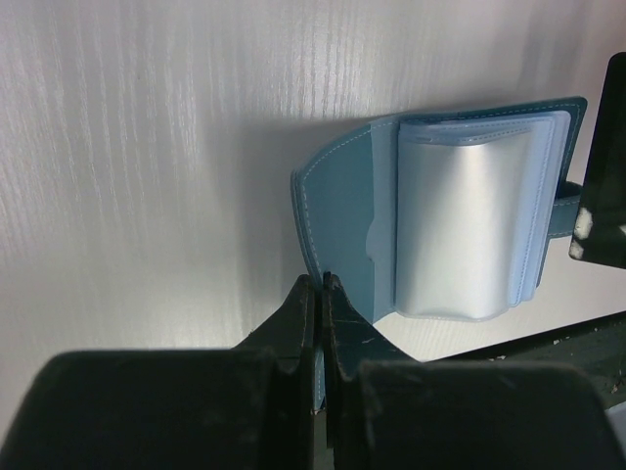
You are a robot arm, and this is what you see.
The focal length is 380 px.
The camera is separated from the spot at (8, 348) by 13.8 cm.
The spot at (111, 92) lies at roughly 11.7 cm from the camera.
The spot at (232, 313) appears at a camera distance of 16.9 cm.
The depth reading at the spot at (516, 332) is 26.4 cm.
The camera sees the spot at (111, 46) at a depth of 11.2 cm.
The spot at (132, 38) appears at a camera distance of 11.3 cm.
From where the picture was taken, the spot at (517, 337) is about 26.7 cm away.
